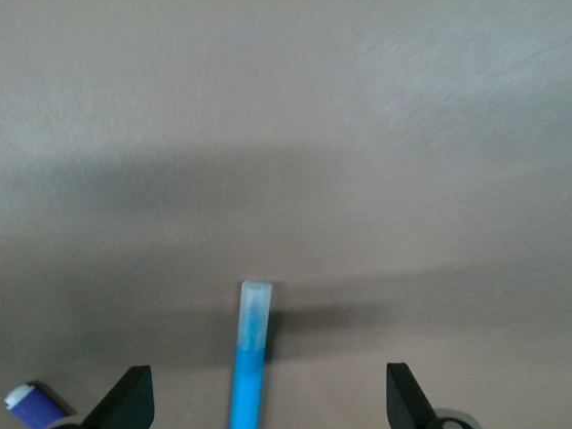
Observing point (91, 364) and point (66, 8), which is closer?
point (66, 8)

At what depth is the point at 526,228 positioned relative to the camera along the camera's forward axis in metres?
0.20

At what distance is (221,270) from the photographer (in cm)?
21.1

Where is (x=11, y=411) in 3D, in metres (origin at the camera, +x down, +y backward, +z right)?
(0.110, -0.220, -0.153)

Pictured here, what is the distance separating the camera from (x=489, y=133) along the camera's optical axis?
0.622ft

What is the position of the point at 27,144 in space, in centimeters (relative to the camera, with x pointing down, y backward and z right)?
(-3.5, -20.3, -13.0)

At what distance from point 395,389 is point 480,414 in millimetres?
129

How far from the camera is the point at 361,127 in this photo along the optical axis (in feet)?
0.63

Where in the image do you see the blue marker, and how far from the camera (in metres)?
(248, 390), 0.214 metres

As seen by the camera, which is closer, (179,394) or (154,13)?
(154,13)

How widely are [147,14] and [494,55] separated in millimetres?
162

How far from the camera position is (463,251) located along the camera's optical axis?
0.20 m

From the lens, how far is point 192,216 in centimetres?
20.6

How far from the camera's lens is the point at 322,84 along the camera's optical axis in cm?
18.9

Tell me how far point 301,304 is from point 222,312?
0.142 feet

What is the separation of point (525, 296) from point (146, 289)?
203mm

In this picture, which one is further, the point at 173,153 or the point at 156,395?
the point at 156,395

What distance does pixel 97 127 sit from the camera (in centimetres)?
19.9
